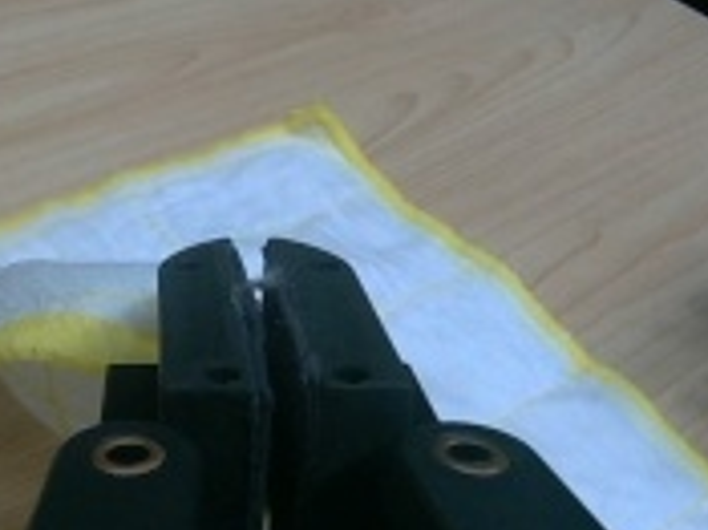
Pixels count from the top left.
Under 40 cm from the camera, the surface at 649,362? yes
